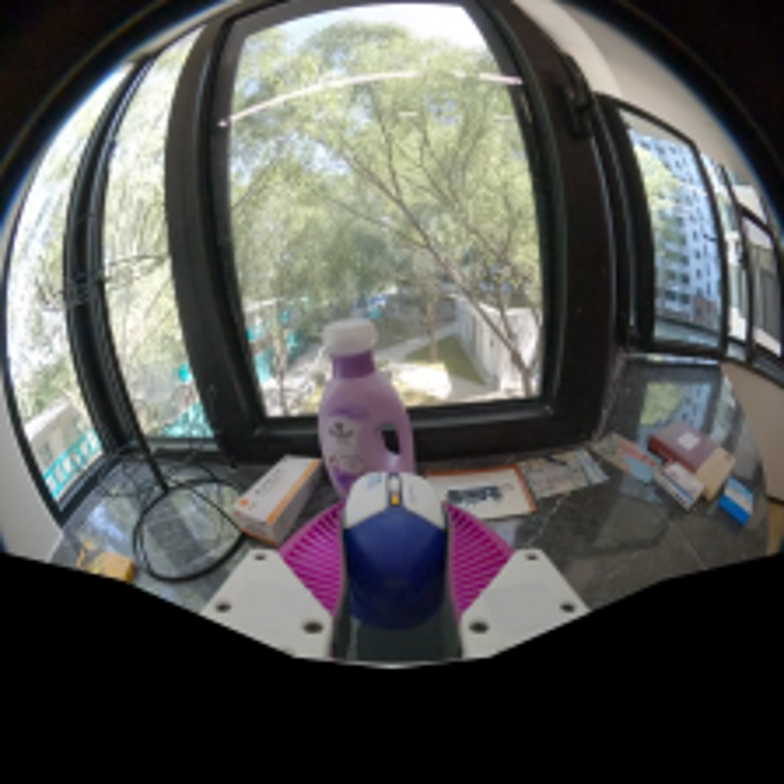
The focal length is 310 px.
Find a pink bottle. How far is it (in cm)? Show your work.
Location: (358, 404)
Edges: (321, 415), (394, 391)
Size in pixels = √((394 − 321)² + (415 − 391)²) = 77 px
Physical size ≈ 9.7 cm
Distance from the camera = focal length × physical size ÷ size in pixels = 310 × 9.7 ÷ 77 = 39.1 cm
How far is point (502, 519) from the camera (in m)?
0.384
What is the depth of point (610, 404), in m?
0.617
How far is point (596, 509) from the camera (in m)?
0.354
